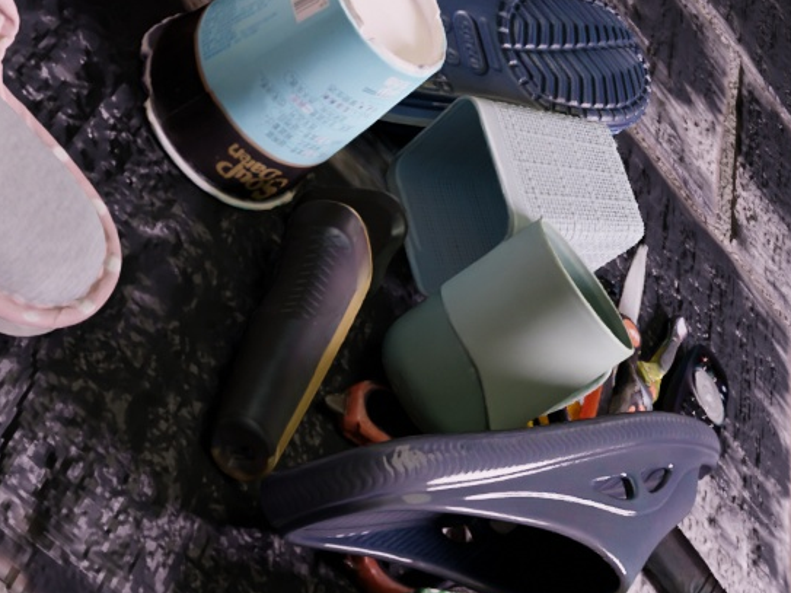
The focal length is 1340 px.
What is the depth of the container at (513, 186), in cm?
76.2
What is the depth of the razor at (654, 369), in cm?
92.8
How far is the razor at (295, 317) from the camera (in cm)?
62.2
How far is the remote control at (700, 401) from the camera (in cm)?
92.7
